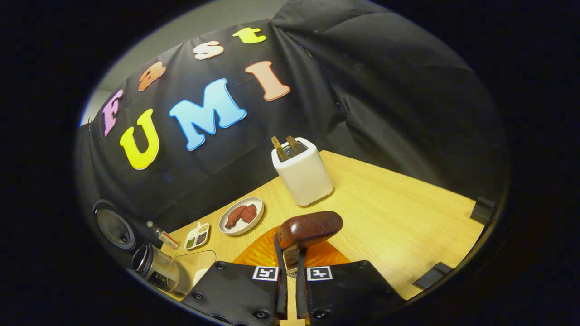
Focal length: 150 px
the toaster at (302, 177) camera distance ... 14.3 inches
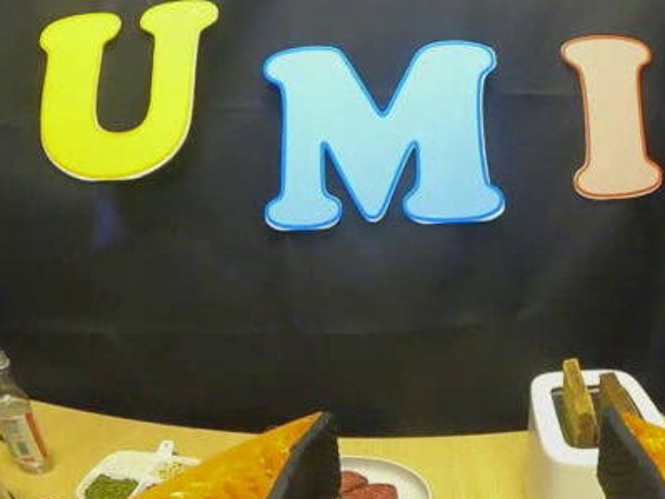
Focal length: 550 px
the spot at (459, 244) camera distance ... 32.0 inches
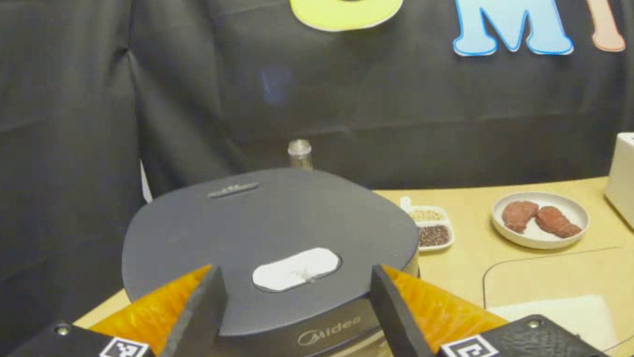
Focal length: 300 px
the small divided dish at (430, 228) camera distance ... 20.3 inches
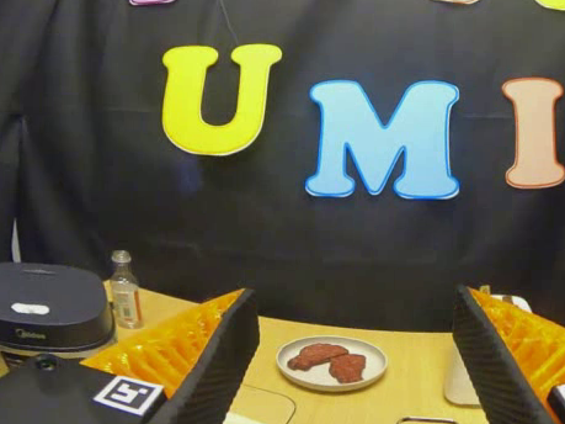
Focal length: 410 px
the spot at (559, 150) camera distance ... 32.0 inches
